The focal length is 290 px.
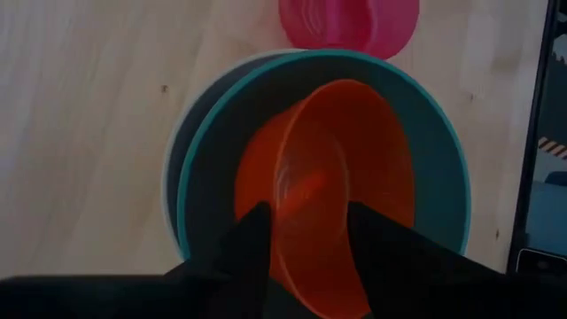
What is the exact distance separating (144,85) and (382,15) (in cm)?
22.0

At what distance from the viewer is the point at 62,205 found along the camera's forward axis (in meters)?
0.193

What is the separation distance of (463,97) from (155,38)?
0.313m

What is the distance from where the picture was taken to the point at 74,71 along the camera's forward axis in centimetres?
19.8

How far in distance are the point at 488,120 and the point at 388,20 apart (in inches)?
6.70

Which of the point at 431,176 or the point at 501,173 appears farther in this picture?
the point at 501,173

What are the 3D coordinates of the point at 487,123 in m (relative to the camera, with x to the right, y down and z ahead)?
(0.232, -0.045, 0.326)

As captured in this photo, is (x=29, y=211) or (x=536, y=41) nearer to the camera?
(x=29, y=211)

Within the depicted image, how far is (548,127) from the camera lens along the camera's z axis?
35.4cm

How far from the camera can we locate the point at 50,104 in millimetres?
193

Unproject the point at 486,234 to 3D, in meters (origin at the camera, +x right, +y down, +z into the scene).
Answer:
(0.226, 0.081, 0.320)

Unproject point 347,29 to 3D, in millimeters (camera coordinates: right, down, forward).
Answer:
(57, -123, 265)

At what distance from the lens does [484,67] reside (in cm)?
32.7

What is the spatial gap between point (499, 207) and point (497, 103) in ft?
0.399

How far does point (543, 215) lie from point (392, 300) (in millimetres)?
393

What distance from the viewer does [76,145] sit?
0.645 feet

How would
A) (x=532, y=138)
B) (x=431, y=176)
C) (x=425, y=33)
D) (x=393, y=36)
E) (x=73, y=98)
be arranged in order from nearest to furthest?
(x=431, y=176) → (x=73, y=98) → (x=393, y=36) → (x=425, y=33) → (x=532, y=138)

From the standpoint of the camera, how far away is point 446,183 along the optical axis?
6.63 inches

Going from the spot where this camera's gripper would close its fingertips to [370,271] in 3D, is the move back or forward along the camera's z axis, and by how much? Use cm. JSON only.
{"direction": "back", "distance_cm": 2.6}

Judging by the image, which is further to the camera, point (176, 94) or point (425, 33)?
point (425, 33)

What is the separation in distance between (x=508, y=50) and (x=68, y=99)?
452 mm

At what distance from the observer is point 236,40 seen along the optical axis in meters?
0.235

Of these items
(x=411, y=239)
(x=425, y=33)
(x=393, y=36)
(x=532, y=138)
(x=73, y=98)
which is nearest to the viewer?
(x=411, y=239)

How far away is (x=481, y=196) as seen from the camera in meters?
0.319

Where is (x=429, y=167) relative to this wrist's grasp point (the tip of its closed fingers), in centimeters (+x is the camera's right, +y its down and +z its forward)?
(7.7, -1.6, 6.5)

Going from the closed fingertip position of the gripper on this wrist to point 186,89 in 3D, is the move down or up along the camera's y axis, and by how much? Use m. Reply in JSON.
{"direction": "up", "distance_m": 0.075}

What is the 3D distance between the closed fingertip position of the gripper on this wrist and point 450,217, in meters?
0.101
